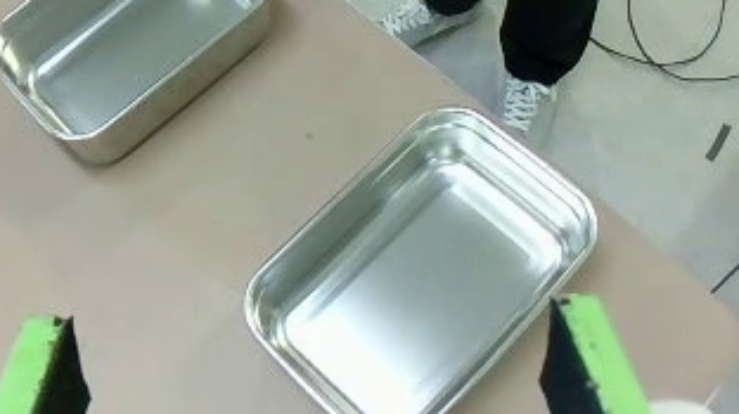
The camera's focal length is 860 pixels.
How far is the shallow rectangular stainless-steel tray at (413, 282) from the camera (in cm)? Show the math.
True size ≈ 18.7 cm
Opposite edges: (306, 389), (536, 159)
Apparent size = √((536 - 306)² + (389 - 159)²) = 325 px
Depth = focal length × true size / apparent size = 860 × 18.7 / 325 = 49.5 cm
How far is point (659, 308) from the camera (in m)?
0.47
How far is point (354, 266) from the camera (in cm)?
51.5
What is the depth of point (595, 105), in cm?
152.4
